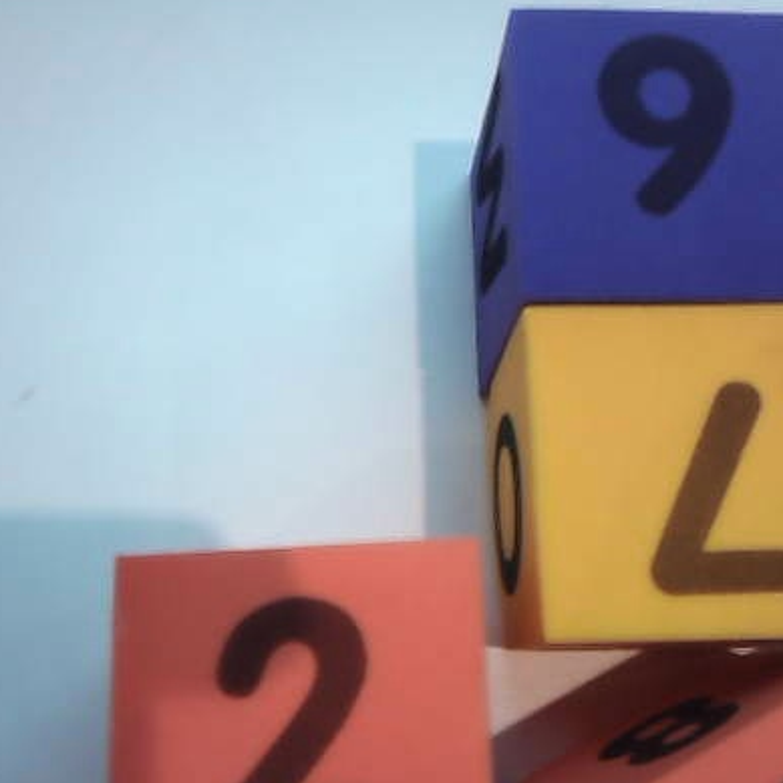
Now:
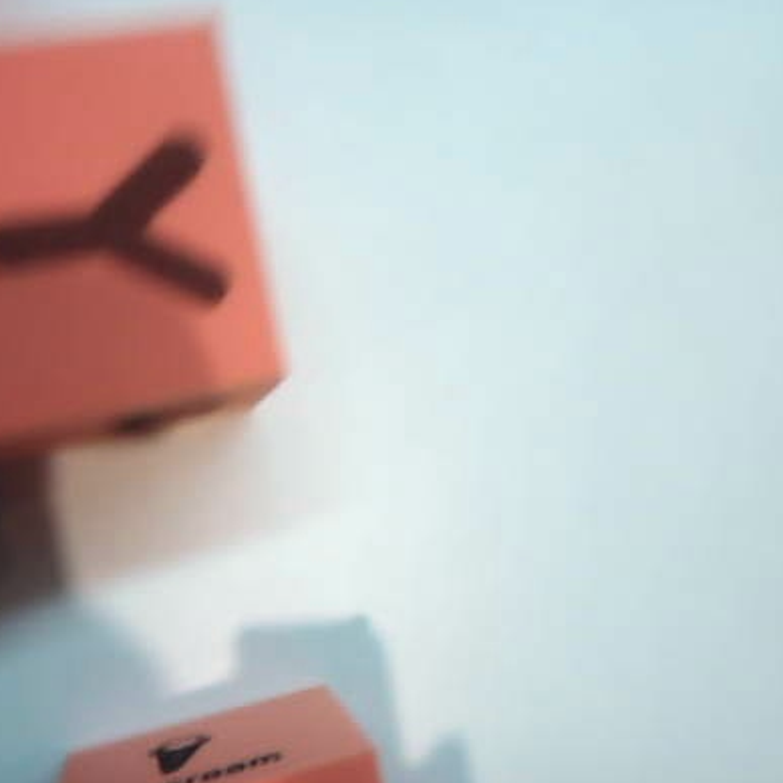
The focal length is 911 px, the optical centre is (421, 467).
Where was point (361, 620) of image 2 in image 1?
out of view
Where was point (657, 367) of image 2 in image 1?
out of view
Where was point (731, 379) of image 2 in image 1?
out of view
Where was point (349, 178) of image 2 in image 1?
out of view
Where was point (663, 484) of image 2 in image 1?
out of view
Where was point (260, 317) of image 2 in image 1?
out of view
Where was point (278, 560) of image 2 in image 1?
out of view
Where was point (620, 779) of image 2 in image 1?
out of view
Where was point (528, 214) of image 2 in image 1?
out of view
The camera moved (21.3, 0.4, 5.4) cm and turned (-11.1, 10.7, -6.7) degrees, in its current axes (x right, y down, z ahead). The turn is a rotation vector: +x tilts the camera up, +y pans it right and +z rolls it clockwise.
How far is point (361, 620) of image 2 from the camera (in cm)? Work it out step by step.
Match in image 1: out of view, so can't triangulate
Depth by eye ≈ 18.5 cm
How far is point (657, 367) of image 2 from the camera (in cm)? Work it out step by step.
Match in image 1: out of view, so can't triangulate
Depth by eye ≈ 20.2 cm
